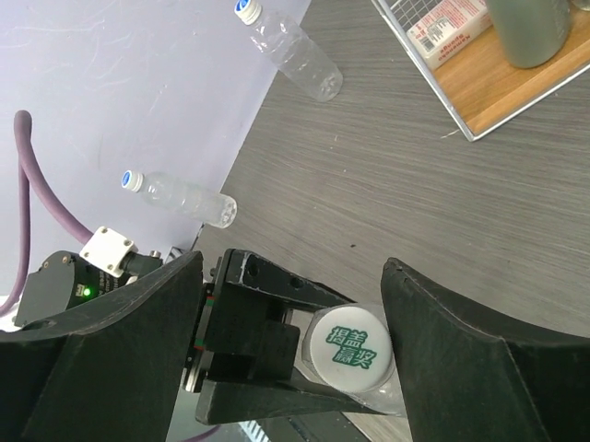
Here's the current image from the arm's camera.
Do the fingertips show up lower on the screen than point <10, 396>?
no

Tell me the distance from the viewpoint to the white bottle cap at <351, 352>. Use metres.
0.129

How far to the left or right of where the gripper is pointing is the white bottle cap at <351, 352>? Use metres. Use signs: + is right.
+0.023

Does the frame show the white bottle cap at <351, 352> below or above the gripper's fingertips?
below

